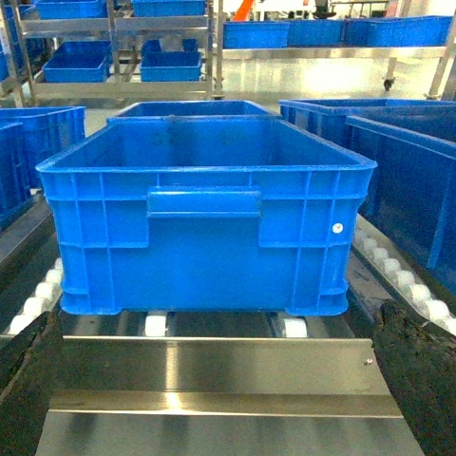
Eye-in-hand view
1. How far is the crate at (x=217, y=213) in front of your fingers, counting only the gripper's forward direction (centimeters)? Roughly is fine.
The crate at (x=217, y=213) is 23 cm ahead.
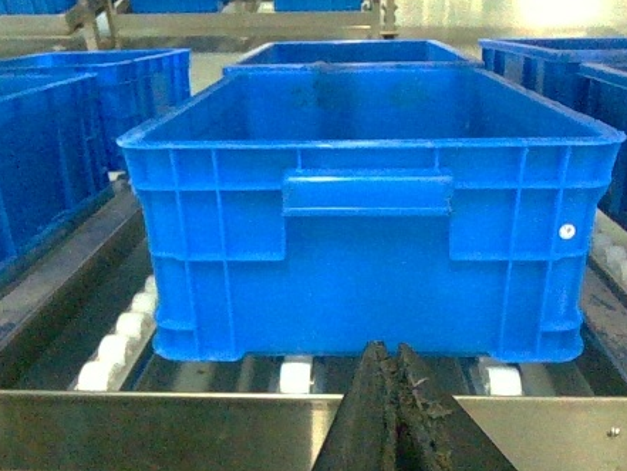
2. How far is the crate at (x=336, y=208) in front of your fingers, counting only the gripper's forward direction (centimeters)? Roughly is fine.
The crate at (x=336, y=208) is 23 cm ahead.
